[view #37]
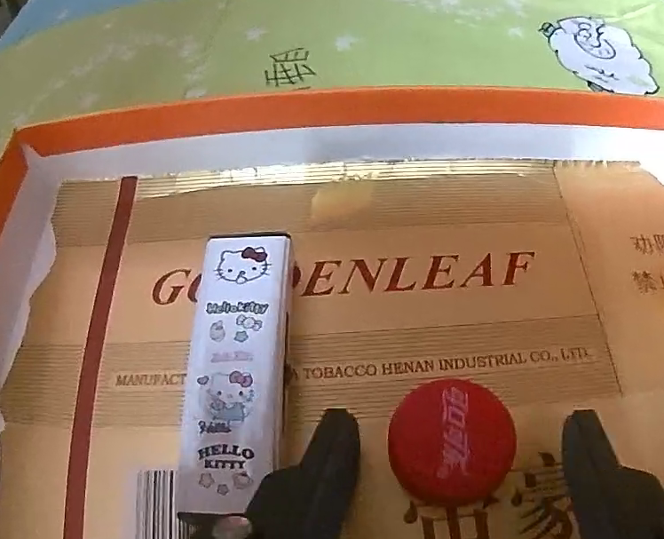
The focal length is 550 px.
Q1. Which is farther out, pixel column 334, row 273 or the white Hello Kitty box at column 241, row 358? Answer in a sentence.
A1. I'd go with pixel column 334, row 273.

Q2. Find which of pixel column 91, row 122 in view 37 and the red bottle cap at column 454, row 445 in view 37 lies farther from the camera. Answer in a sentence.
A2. Pixel column 91, row 122 in view 37, it's more distant.

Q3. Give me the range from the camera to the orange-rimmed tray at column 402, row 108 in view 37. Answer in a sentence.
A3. It's 6.4 inches away.

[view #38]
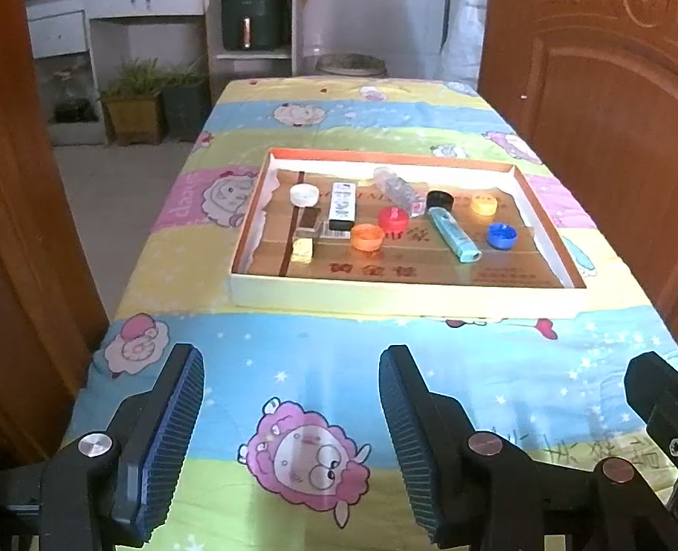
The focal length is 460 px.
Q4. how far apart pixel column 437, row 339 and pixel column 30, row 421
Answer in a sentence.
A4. That's roughly 11.9 inches.

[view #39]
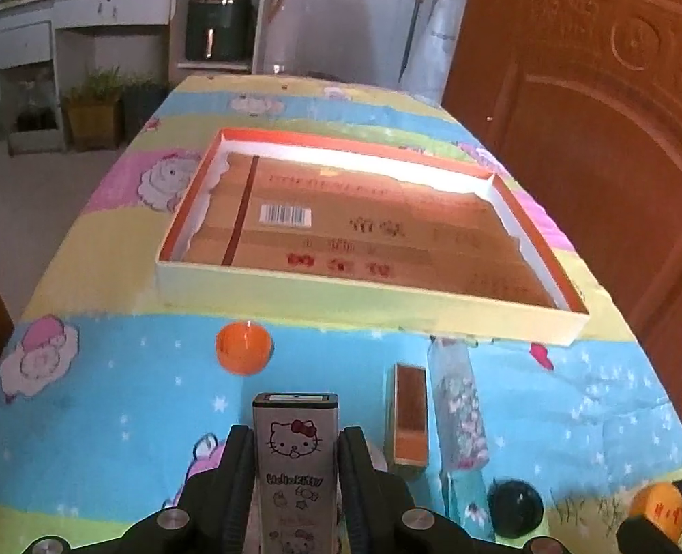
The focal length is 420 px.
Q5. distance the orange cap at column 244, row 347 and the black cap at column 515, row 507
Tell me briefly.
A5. Looks like 6.6 inches.

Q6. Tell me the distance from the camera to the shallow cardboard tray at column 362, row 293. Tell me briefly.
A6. Approximately 9.7 inches.

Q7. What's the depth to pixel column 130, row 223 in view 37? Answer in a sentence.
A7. It's about 6.9 inches away.

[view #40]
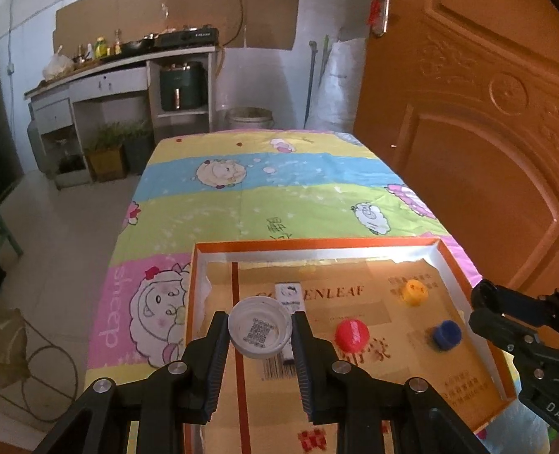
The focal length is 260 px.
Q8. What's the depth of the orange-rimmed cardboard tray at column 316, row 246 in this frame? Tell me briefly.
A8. Around 10.5 inches.

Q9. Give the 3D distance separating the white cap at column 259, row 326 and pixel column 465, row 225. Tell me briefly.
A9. Straight line: 23.6 inches.

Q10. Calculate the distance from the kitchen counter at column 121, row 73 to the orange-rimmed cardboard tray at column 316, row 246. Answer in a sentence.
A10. I get 54.0 inches.

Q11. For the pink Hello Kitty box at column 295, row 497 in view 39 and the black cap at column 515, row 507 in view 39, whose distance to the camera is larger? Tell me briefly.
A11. The black cap, by depth.

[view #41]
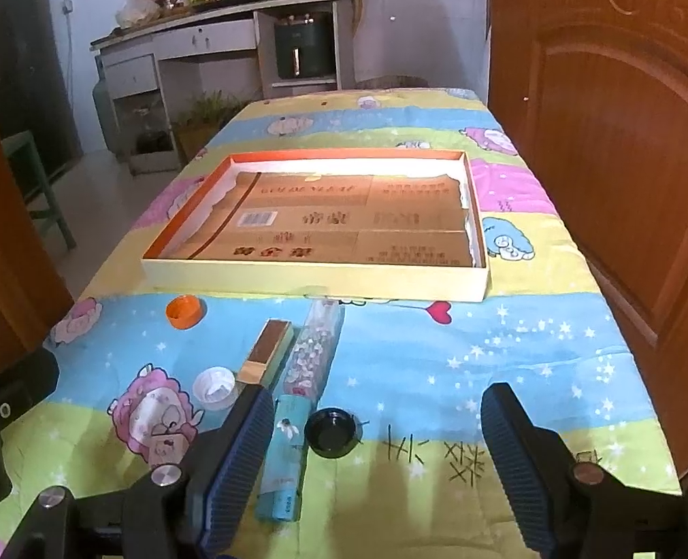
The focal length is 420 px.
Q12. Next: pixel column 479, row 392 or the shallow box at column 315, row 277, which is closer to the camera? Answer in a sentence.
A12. Pixel column 479, row 392 is closer.

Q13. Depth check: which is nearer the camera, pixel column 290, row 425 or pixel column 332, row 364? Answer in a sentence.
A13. Pixel column 290, row 425 is the nearer one.

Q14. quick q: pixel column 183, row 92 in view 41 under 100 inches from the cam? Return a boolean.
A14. True

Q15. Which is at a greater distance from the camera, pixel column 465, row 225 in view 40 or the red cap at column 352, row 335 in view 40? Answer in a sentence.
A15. Pixel column 465, row 225 in view 40 is further.

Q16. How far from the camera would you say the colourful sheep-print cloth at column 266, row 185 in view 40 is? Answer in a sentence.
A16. Its depth is about 15.6 inches.

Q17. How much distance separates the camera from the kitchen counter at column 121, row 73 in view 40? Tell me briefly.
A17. Somewhere near 37.7 inches.

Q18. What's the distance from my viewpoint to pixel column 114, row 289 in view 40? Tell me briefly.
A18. Looks like 8.9 inches.

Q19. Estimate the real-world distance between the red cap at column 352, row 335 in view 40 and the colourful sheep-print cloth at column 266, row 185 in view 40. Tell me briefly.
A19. 10.5 inches

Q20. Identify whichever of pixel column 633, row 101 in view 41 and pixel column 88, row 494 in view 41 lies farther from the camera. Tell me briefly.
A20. Pixel column 633, row 101 in view 41, by depth.

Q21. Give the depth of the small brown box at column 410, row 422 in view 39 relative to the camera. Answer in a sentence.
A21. I'd estimate 7.7 inches.

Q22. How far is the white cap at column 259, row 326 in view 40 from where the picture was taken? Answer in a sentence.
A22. It's about 4.4 inches away.

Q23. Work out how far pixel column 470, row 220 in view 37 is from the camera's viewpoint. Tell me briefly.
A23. Somewhere near 6.5 inches.

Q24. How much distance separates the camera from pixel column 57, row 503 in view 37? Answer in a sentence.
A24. The depth is 5.0 inches.

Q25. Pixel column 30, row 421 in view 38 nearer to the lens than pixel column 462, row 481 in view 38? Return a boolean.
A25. False

